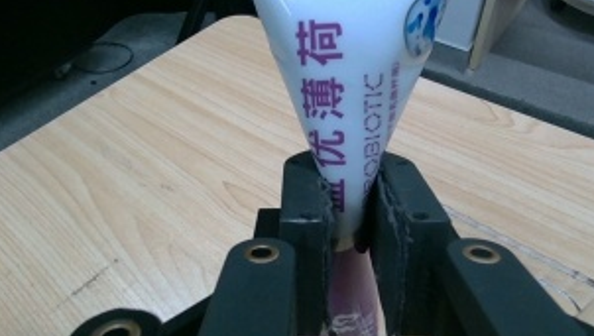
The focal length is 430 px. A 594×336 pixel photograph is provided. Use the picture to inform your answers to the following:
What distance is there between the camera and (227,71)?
378 mm

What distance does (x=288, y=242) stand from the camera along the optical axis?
0.254ft

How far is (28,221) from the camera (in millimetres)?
275

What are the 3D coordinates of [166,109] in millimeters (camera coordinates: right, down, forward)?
(-105, -48, 346)

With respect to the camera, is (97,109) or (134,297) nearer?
(134,297)

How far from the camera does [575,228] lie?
250 mm

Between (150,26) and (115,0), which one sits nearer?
(115,0)

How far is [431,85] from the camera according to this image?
350 millimetres

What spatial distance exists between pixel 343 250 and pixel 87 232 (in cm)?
22.1

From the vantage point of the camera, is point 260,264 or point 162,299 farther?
point 162,299

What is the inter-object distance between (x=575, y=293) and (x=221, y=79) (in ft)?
0.97

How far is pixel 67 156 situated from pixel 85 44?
1.31 m

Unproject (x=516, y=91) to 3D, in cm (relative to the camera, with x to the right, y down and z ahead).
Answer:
(65.9, -23.0, 125.7)

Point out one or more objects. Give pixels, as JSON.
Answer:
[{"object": "white tube", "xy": [355, 52]}]

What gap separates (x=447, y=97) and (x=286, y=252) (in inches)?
11.94

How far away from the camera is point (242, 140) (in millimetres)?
316

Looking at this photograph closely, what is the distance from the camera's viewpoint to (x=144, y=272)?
0.25m

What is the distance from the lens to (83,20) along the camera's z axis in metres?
1.39
